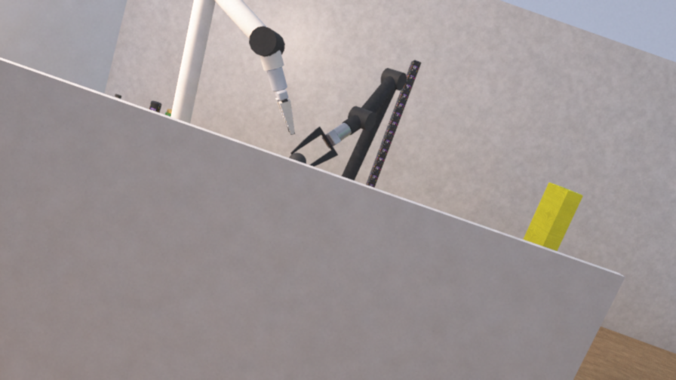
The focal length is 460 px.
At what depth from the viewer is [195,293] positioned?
32.43 inches

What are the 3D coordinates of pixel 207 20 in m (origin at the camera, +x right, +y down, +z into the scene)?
(-0.403, -0.525, 1.426)

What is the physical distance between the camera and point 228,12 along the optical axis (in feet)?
4.465

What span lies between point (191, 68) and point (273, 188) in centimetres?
83.5

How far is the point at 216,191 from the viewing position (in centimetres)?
78.6

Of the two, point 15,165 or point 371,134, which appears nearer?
point 15,165

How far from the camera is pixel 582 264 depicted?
806 mm

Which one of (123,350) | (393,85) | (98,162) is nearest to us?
(98,162)

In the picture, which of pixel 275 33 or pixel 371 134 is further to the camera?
pixel 371 134

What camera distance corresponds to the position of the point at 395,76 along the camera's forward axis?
165.1 centimetres

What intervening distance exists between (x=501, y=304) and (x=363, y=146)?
95.0cm

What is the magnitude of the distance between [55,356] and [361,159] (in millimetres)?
1115

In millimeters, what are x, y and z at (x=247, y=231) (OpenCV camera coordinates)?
(-157, 73, 800)

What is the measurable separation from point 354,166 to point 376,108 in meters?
0.236

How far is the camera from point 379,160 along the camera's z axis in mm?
2758

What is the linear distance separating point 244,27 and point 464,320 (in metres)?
1.000

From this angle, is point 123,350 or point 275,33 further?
point 275,33

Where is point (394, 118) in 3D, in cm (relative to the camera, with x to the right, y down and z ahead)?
(33.1, -42.0, 270.8)

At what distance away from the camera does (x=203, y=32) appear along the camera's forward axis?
1.427 metres

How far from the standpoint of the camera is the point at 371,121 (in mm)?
1528

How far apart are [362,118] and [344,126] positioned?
0.220ft

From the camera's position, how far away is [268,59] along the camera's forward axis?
132.1 cm

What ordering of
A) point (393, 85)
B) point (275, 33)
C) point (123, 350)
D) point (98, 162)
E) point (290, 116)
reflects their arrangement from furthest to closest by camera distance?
point (393, 85) > point (290, 116) > point (275, 33) > point (123, 350) > point (98, 162)
